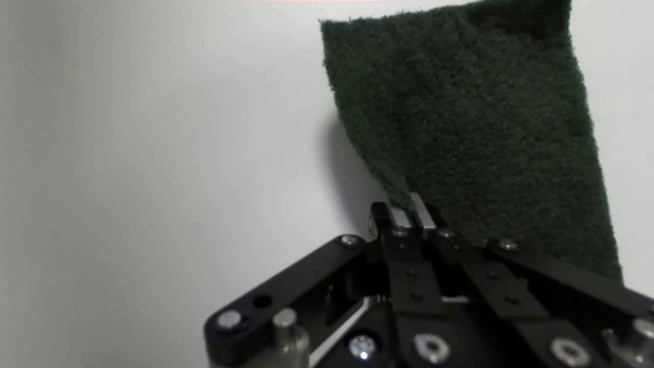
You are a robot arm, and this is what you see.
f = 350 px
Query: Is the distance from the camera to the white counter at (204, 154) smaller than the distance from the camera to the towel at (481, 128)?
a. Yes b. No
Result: b.
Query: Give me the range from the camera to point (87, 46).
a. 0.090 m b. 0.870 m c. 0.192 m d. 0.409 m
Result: c.
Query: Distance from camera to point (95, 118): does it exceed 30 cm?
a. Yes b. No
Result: b.
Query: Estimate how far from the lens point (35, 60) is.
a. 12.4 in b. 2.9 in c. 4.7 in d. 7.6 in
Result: d.
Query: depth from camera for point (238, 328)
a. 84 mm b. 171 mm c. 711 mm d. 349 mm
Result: a.
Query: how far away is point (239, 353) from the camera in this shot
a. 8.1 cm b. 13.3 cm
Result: a.
